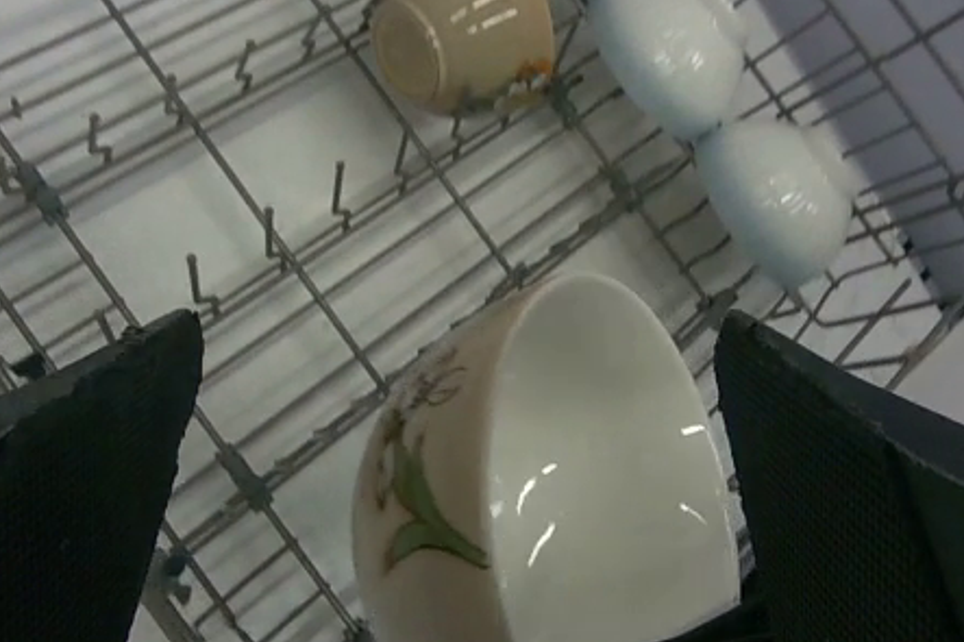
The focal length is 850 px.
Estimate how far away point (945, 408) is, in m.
0.682
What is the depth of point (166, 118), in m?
0.508
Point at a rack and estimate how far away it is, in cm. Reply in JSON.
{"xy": [120, 114], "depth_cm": 49.5}
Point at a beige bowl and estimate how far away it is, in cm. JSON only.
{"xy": [460, 20], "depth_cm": 46.4}
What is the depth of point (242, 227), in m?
0.505
